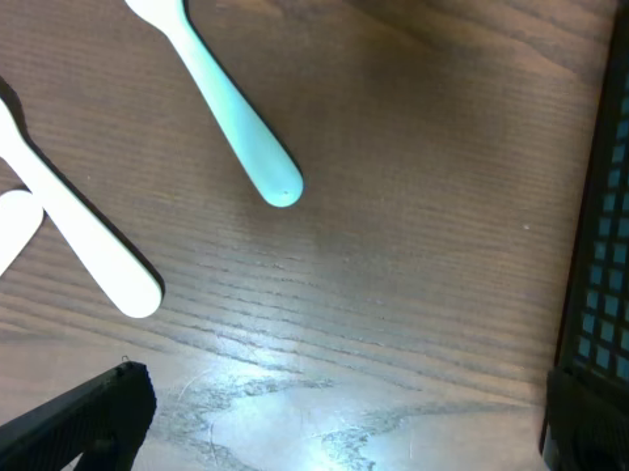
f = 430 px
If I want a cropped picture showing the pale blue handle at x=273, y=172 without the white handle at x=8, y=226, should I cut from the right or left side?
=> left
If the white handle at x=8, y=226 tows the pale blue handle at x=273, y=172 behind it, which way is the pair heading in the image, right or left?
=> left
